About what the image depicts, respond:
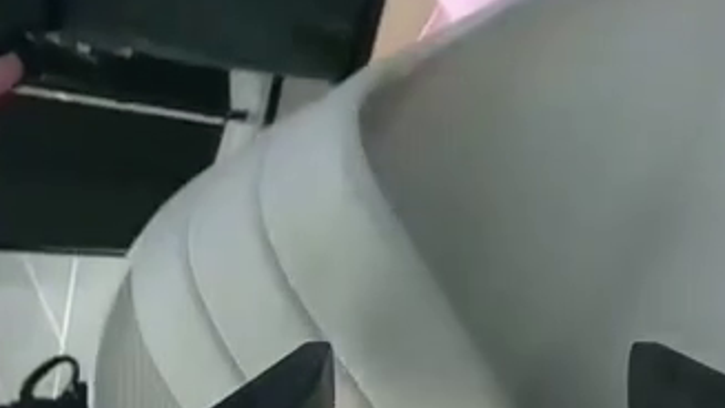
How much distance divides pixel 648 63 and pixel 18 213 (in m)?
2.156

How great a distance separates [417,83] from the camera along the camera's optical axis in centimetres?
12.7

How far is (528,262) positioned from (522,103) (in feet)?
0.092

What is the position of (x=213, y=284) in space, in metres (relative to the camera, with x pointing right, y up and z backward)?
(-0.027, -0.015, -0.135)

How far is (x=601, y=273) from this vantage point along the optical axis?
0.125m

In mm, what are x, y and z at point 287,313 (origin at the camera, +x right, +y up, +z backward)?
(-13, -20, -130)

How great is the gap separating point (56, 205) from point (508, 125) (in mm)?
2141

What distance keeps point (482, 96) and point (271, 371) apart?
6.2cm

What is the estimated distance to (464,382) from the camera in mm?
121

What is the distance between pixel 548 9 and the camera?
0.123 metres

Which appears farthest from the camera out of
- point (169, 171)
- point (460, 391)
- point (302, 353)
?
point (169, 171)

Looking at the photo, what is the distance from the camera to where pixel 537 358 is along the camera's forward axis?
0.126 m

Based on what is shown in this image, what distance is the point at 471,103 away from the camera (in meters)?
0.127

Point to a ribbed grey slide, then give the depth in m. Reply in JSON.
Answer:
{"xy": [457, 276], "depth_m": 0.127}

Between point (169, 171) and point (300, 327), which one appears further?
point (169, 171)

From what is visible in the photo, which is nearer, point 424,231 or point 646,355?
point 646,355

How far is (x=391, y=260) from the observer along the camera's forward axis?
122mm

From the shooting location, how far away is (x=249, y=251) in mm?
132
